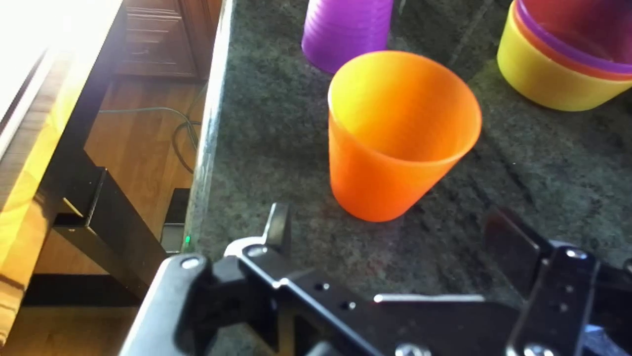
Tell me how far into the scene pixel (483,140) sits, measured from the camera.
28.6 centimetres
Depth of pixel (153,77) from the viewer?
140.4 centimetres
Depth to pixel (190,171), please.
127.6 centimetres
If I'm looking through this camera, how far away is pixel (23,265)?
37.4 centimetres
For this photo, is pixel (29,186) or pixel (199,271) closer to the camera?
pixel (199,271)
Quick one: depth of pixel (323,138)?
27.2 centimetres
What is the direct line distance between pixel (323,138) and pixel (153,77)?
135.3 centimetres
